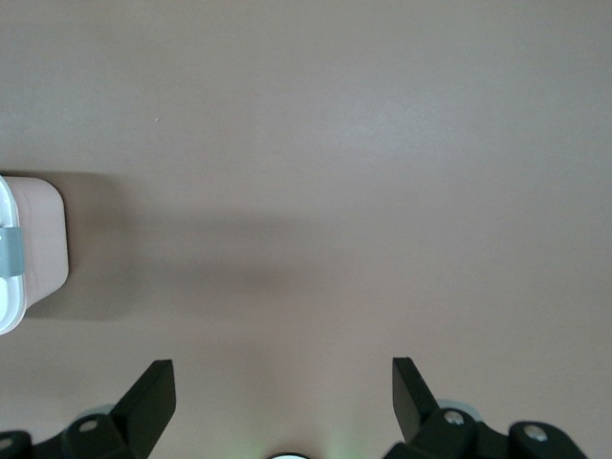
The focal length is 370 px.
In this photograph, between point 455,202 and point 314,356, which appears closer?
point 455,202

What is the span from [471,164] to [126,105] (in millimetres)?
560

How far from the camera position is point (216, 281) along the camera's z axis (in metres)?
0.636

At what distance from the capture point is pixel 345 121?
58.1 cm

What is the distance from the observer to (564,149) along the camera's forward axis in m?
0.575

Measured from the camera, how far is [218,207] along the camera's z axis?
2.011ft

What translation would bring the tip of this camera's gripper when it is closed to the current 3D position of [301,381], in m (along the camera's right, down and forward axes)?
(-0.001, 0.210, 0.499)

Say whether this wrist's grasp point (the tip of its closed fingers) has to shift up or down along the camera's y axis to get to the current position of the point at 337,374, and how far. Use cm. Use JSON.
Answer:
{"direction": "down", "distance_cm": 19.6}

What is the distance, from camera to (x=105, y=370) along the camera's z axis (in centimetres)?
67.5

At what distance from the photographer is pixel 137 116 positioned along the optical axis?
1.941ft

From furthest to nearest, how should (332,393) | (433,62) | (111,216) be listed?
(332,393) → (111,216) → (433,62)

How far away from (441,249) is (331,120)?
277 mm

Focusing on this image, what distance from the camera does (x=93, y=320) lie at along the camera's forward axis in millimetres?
658

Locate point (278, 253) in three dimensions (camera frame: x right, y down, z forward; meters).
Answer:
(-0.050, 0.038, 0.623)

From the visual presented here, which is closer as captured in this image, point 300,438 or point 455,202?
point 455,202

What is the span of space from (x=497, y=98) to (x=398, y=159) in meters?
0.175

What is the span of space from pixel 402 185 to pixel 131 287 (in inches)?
19.41

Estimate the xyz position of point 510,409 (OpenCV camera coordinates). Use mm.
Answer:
(362, 321, 657)

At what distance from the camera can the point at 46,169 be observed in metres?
0.612

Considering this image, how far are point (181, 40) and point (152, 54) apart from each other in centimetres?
5.0

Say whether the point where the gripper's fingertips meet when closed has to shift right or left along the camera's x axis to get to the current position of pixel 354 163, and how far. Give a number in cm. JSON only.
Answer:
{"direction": "right", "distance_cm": 8.4}

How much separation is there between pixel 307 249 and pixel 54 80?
0.489 m

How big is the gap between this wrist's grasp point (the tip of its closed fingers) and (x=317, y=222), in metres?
0.454

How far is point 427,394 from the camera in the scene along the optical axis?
12.1 centimetres

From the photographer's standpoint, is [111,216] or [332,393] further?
[332,393]

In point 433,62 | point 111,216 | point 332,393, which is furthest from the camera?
point 332,393

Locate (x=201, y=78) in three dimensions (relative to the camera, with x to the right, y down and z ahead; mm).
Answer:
(-168, -239, 578)
